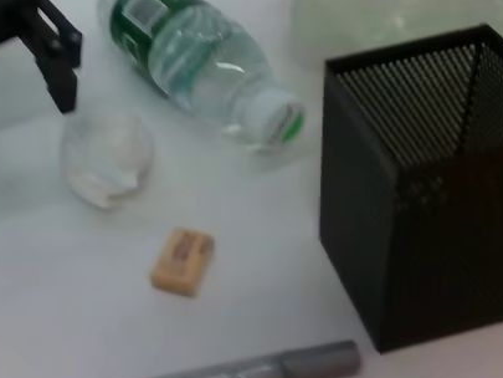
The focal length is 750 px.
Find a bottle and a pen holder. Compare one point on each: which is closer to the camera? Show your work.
Bottle: at (186, 49), depth ≈ 43.9 cm
Pen holder: at (466, 108), depth ≈ 34.2 cm
Compare the depths: 34.2 < 43.9
Closer to the camera: pen holder
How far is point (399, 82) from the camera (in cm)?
32.6
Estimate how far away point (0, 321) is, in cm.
36.6
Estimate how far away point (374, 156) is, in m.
0.28
